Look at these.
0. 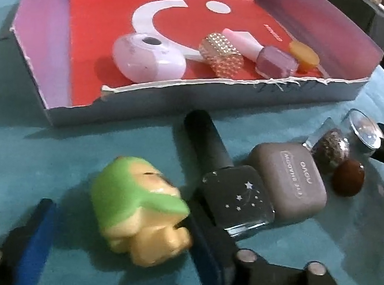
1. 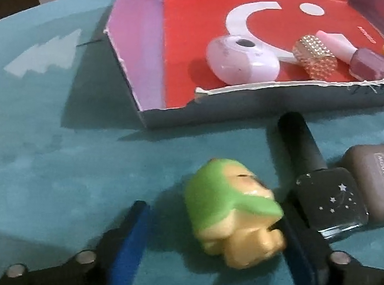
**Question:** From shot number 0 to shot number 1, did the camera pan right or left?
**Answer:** Left

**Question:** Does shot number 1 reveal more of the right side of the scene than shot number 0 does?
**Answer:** No

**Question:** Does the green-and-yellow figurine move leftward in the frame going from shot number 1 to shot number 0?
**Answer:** Yes

